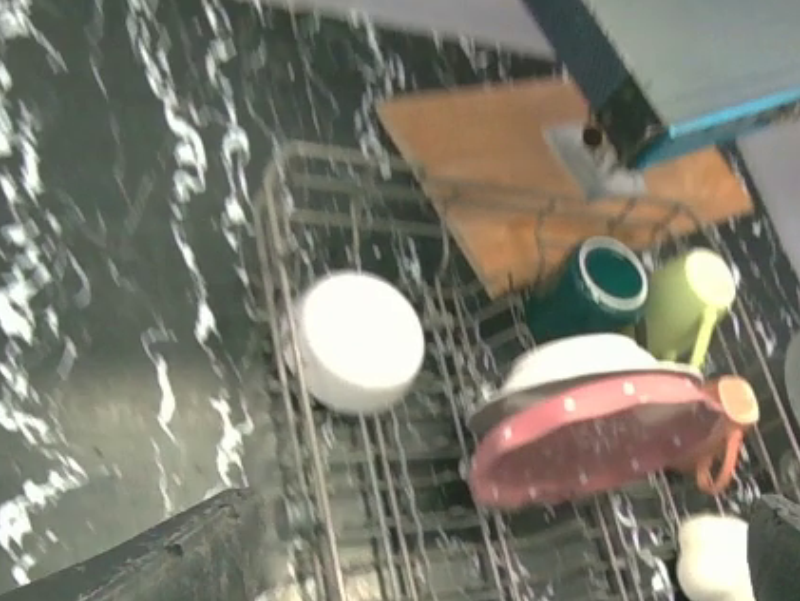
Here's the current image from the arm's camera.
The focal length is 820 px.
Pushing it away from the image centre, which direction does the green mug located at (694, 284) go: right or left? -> Right.
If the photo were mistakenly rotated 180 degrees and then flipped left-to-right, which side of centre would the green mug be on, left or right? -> Right.
